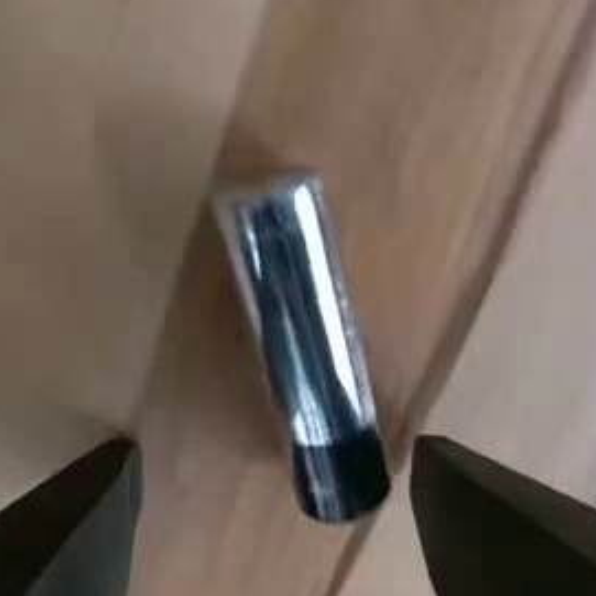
The photo places the silvery battery at a depth of 9.1 centimeters.
A gripper closing on the silvery battery needs an opening of about 1.3 centimeters.
